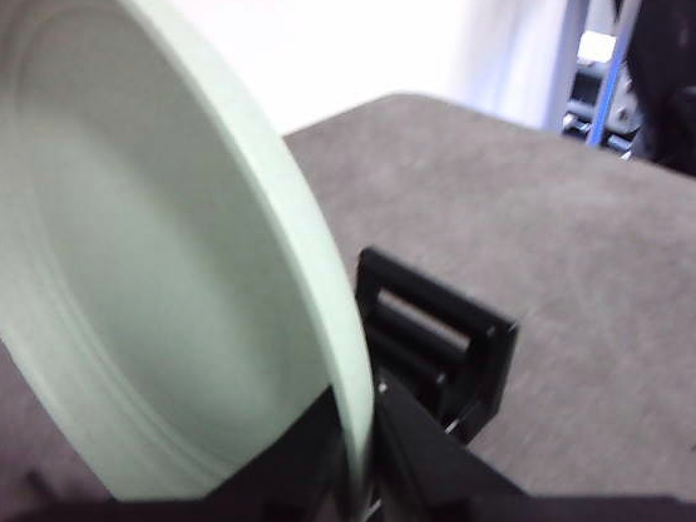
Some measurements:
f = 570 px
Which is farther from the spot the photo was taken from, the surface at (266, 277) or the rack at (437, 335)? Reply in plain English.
The farther one is the rack at (437, 335).

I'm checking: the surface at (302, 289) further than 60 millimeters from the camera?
yes

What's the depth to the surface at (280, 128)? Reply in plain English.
Maybe 731 millimeters.

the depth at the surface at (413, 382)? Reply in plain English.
It's 314 millimeters away.

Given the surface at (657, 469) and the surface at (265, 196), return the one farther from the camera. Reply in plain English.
That's the surface at (657, 469).

